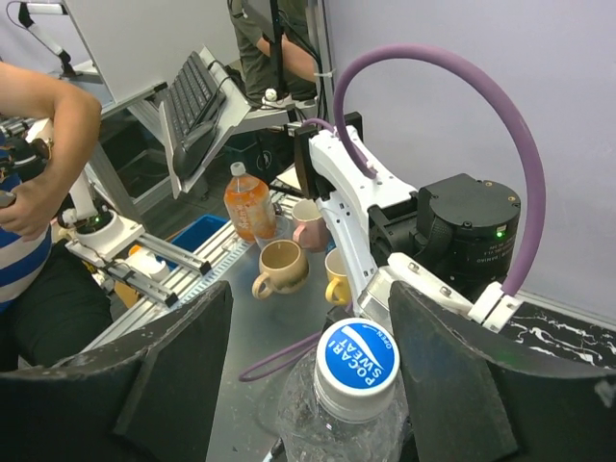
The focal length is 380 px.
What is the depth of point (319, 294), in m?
0.788
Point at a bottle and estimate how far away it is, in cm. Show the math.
Location: (248, 206)
Opposite edges: (226, 207), (268, 196)
Size in the image = √((268 - 226)² + (207 - 196)²) = 43 px
Physical size ≈ 10.0 cm
Depth = focal length · physical size / size in the image = 380 · 10.0 / 43 = 88.4 cm
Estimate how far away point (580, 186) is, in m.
0.587
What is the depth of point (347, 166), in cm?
42.8
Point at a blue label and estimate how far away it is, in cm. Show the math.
Location: (360, 356)
Opposite edges: (325, 355), (394, 355)
Size in the image = 394 - 325 = 69 px
Physical size ≈ 2.3 cm
Depth = focal length · physical size / size in the image = 380 · 2.3 / 69 = 12.7 cm
